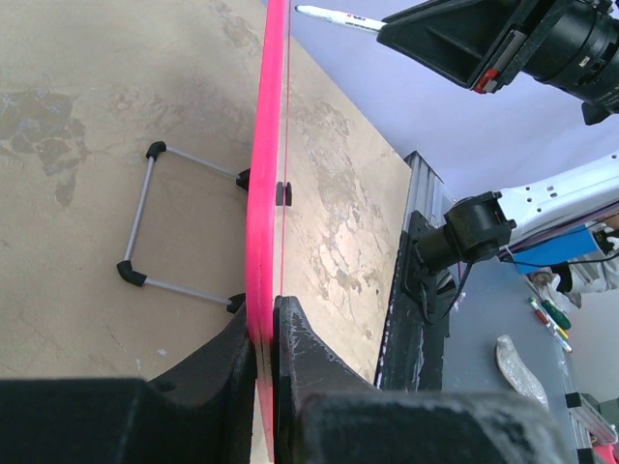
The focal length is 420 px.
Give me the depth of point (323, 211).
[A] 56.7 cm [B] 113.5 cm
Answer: [A]
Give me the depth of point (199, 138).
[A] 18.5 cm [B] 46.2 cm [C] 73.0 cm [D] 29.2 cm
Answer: [B]
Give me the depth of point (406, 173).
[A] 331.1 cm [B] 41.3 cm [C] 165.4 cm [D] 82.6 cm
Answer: [D]
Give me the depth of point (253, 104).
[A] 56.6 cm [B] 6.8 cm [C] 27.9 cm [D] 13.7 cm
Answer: [A]
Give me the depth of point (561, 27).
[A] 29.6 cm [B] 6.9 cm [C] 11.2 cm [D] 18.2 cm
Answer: [A]
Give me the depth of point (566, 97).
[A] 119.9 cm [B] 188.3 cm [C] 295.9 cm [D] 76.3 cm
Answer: [D]
